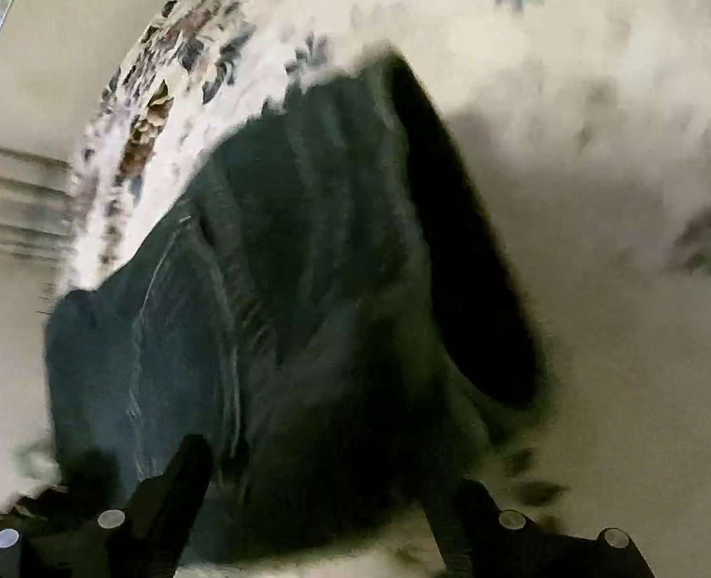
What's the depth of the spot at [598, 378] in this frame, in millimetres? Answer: 121 mm
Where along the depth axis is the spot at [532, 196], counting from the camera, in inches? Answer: 6.2 in
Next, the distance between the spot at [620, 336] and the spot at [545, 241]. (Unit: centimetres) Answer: 5.1 cm
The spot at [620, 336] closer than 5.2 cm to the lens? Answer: No
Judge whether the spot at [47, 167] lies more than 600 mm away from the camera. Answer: Yes
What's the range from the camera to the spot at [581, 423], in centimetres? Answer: 12.1 cm
